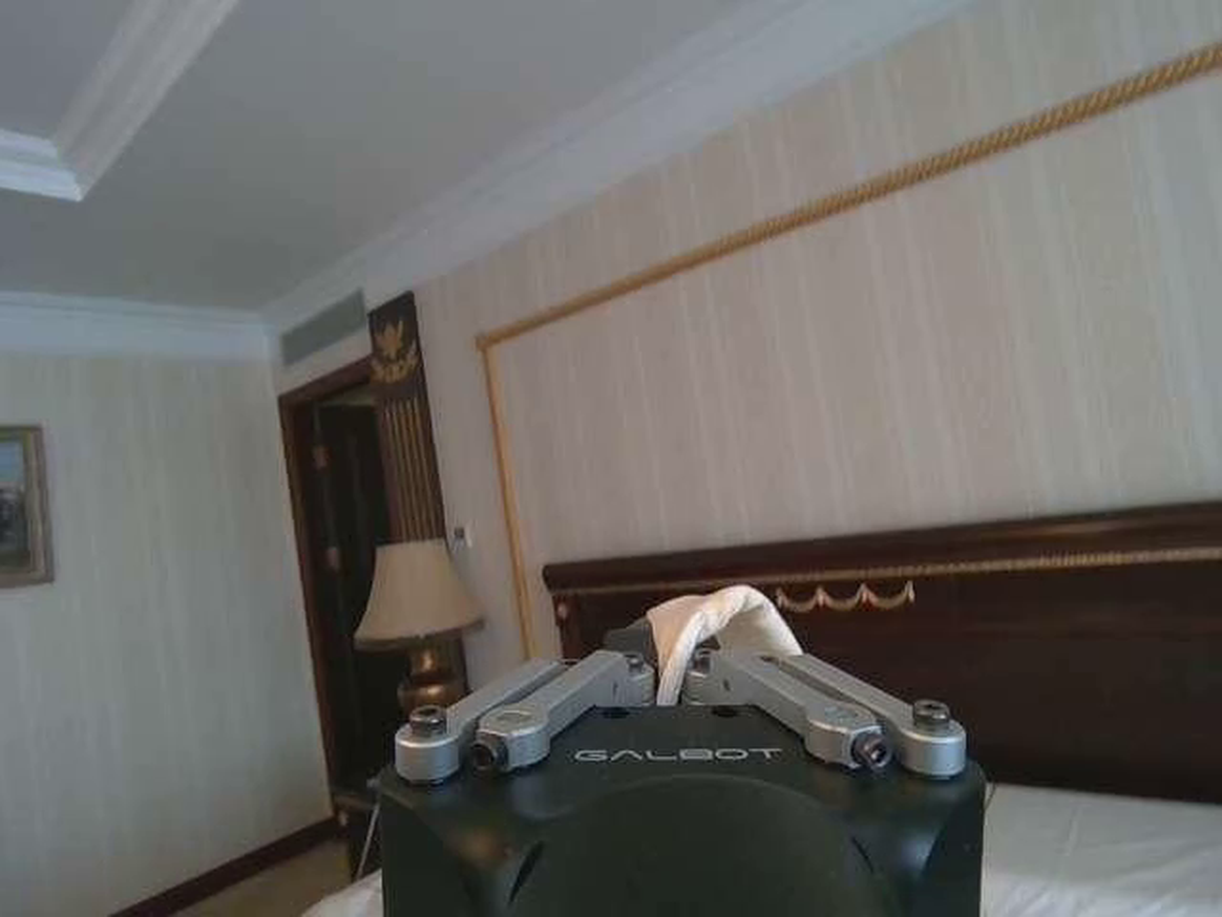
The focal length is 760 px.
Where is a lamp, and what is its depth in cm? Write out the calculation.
Position in the image: (419, 595)
Endpoints: (365, 612), (456, 634)
Apparent size = √((456 − 365)² + (634 − 612)²) = 94 px
Actual size ≈ 31.9 cm
Distance = focal length × actual size ÷ apparent size = 760 × 31.9 ÷ 94 = 257.9 cm
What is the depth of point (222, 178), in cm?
227.2
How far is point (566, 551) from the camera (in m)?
2.43
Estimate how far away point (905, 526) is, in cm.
172.9
